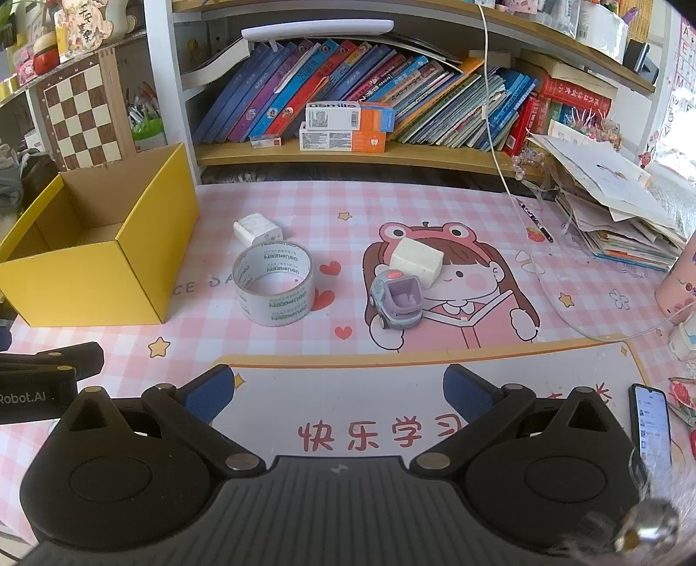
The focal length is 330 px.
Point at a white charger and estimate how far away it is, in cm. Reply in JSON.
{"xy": [257, 229], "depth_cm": 38.5}
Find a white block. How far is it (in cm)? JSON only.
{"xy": [416, 260], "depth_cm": 34.9}
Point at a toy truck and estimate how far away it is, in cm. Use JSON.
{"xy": [396, 304], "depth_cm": 29.4}
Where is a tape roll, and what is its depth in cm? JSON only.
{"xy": [273, 283], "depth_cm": 36.0}
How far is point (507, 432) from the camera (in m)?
0.065
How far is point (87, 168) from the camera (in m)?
0.361
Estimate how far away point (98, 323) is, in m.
0.306
